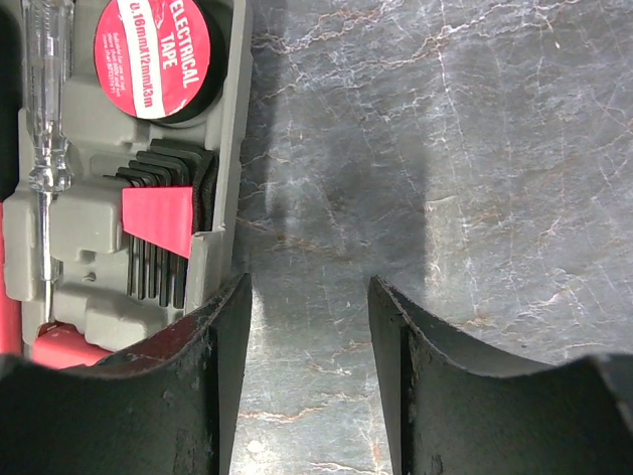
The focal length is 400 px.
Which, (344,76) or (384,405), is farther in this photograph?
(344,76)

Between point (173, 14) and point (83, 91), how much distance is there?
0.144ft

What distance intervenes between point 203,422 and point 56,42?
5.43 inches

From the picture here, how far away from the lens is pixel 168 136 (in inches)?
5.55

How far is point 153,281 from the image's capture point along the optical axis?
0.482ft

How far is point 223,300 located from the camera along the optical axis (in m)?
0.115

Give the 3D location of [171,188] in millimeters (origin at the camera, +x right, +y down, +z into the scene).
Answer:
(-49, -17, 133)

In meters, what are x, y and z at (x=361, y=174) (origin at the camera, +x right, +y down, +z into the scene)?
(0.017, -0.023, 0.146)

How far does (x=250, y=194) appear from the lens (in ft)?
0.498

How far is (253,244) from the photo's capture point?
156 mm

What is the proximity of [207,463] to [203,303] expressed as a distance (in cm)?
4.4

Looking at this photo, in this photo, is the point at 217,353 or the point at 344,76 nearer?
the point at 217,353

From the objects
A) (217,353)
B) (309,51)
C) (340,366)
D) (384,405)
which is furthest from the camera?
(340,366)

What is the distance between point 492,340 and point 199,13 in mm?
155

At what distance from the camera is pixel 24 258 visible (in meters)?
0.146

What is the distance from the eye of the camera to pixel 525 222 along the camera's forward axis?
0.143 metres

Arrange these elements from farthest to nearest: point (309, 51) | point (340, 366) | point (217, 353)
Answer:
point (340, 366) → point (309, 51) → point (217, 353)

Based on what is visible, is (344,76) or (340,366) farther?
(340,366)

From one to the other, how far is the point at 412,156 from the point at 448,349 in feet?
0.269

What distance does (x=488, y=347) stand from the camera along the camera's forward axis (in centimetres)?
8.2

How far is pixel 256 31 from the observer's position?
13.9 cm

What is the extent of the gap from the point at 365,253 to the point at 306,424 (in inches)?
3.17

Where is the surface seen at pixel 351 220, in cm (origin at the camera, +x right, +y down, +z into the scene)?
(1.3, -0.6, 15.0)
